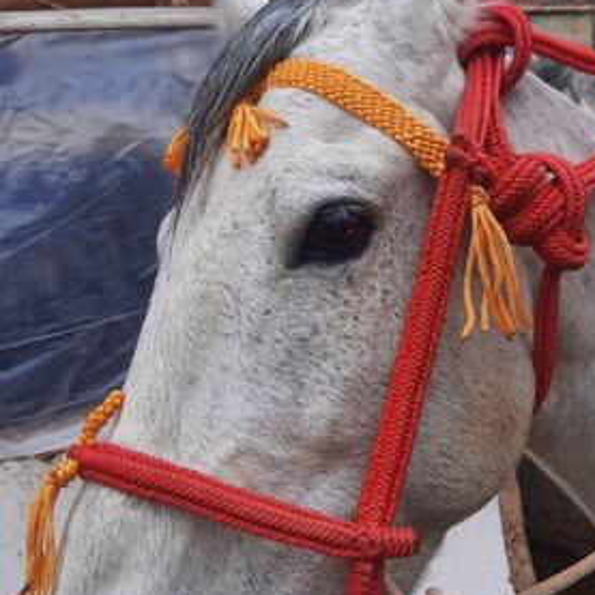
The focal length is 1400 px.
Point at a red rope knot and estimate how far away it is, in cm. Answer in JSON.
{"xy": [544, 207], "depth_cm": 95.1}
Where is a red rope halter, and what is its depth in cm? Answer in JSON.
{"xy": [527, 220], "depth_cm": 94.6}
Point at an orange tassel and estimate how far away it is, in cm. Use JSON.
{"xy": [48, 516], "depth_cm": 95.6}
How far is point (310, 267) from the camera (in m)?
0.911
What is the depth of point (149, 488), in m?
0.874
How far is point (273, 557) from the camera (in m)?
0.899
